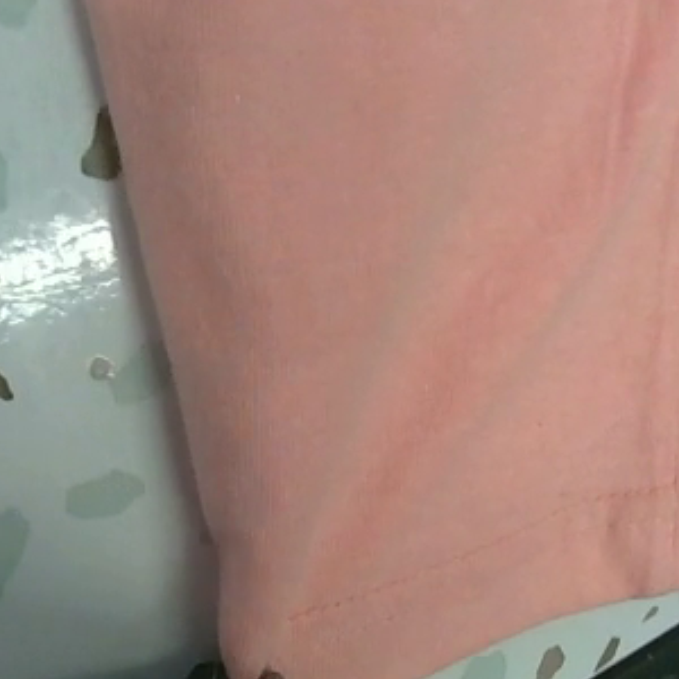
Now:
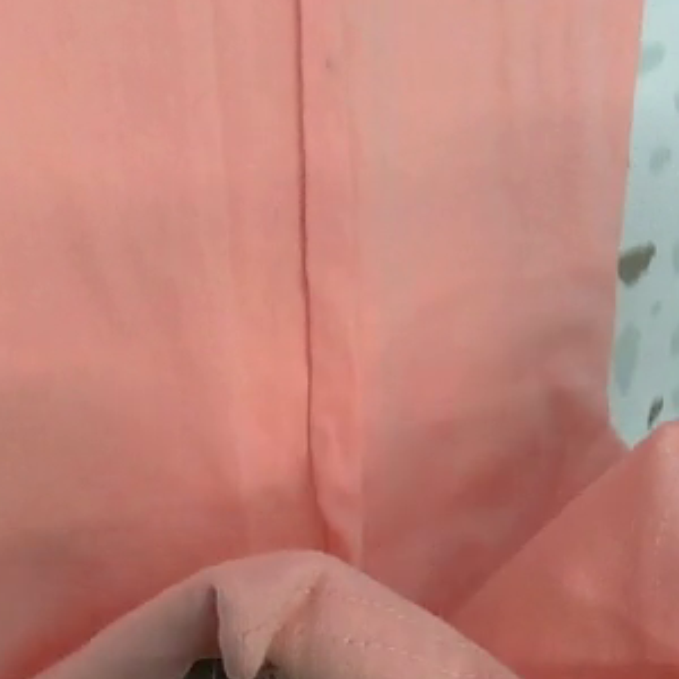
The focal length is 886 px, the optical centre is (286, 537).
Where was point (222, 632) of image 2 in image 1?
moved
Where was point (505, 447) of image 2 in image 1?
out of view
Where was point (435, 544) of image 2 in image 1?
out of view
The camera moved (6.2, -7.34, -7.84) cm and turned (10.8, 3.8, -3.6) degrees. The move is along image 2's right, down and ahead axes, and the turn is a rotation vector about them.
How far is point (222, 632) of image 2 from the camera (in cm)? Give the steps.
In image 1: it moved, so can't triangulate
Depth ~ 13.2 cm
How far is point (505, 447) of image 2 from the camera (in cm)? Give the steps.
In image 1: out of view, so can't triangulate
Depth ~ 26.1 cm
